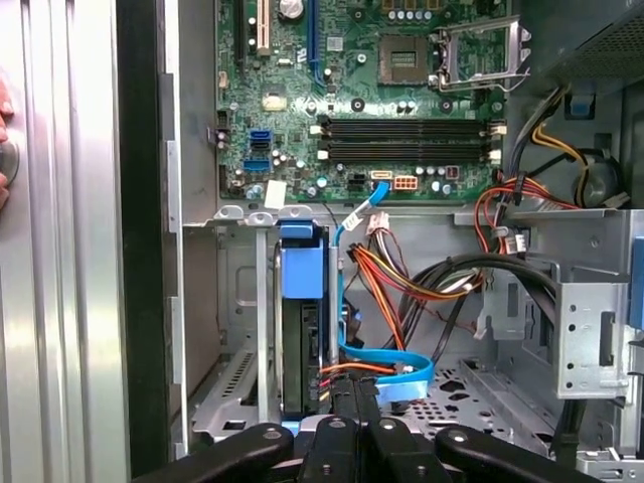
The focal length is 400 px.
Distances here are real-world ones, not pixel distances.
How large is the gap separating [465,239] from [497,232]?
4.2 centimetres

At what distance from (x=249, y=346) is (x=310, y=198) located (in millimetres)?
146

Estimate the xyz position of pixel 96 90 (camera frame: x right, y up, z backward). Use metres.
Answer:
(-0.206, 0.142, -0.359)

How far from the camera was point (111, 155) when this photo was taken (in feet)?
1.192

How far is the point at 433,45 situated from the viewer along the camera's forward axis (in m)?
0.338

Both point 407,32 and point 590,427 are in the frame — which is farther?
point 407,32

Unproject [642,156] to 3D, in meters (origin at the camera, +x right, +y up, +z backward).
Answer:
(0.265, 0.074, -0.325)

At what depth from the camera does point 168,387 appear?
199mm

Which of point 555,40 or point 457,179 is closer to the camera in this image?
point 555,40

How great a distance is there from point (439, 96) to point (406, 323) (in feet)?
0.643

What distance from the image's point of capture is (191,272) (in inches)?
11.16

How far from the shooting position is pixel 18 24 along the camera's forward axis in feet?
1.160

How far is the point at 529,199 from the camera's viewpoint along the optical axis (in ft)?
1.024

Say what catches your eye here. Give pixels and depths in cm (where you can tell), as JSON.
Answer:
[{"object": "disk", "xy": [303, 347], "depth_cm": 21.7}, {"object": "blue data cable", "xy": [388, 354]}]

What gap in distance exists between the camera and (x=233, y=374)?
0.983 feet

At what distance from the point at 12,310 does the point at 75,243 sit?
8.8 cm

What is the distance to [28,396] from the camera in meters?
0.375
